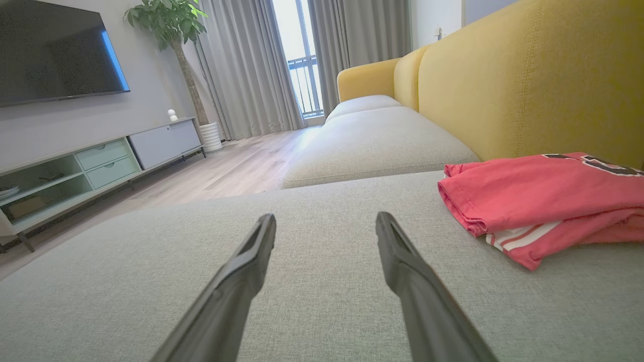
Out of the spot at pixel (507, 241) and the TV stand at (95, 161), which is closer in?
the spot at pixel (507, 241)
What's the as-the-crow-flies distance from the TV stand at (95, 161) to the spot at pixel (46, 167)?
~0.3 meters
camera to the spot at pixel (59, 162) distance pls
~1.6 meters
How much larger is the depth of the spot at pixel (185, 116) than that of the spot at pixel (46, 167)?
~1.6 meters
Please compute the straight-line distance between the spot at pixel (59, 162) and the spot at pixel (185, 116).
~1.8 meters
